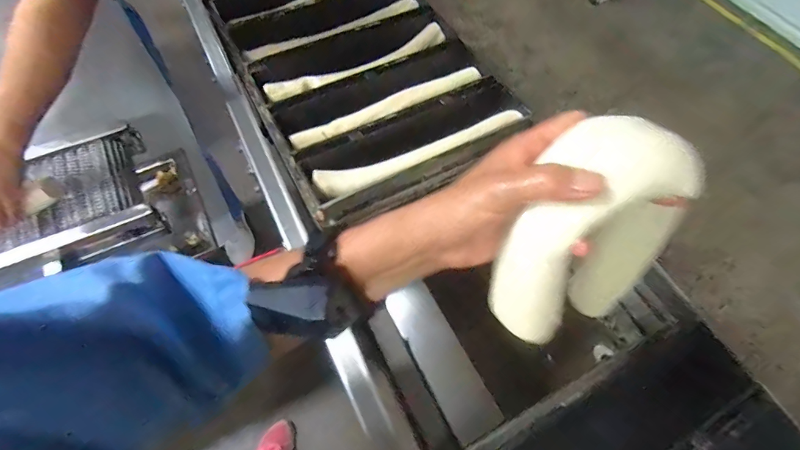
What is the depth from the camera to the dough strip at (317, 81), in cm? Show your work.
Opposite edges: (266, 96), (442, 32)
Real size across the line of sight ≈ 32.9 cm
Size in pixels = √((442 - 266)² + (96 - 32)²) = 187 px
Focal length ≈ 400 px
Distance from the camera = focal length × real size / size in pixels = 400 × 32.9 / 187 = 70.4 cm
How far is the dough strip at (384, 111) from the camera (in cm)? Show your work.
Opposite edges: (291, 145), (478, 70)
Real size across the line of sight ≈ 33.2 cm
Size in pixels = √((478 - 291)² + (145 - 70)²) = 201 px
Distance from the camera = focal length × real size / size in pixels = 400 × 33.2 / 201 = 66.1 cm
